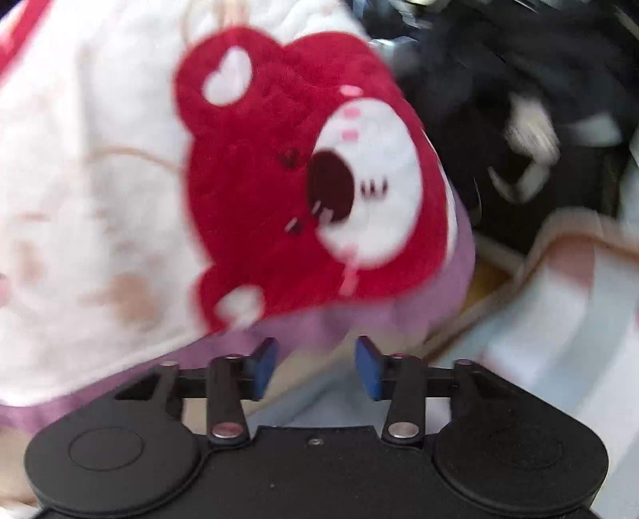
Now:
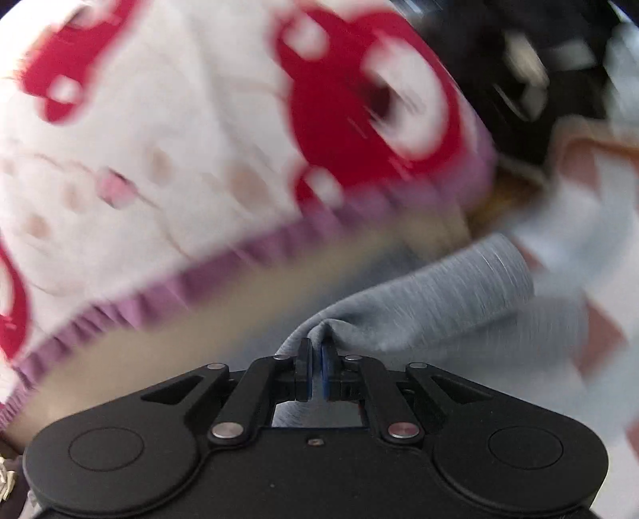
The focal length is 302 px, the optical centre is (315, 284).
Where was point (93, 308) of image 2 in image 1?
out of view
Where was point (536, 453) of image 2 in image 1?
on the gripper
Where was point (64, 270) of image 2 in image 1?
out of view
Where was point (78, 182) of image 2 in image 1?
out of view
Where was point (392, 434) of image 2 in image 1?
on the gripper
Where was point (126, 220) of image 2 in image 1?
out of view
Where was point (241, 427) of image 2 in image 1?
on the gripper
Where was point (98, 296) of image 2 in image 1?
out of view
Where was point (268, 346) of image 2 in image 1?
hidden
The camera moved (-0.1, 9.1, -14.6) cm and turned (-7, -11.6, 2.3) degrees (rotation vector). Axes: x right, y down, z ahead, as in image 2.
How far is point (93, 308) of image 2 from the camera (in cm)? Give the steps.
Same point in image 1: out of view, so can't triangulate
Estimated depth ≈ 31.4 cm
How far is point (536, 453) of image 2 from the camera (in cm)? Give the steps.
Same point in image 1: it moves with the camera, so can't triangulate
Estimated depth ≈ 4.1 cm
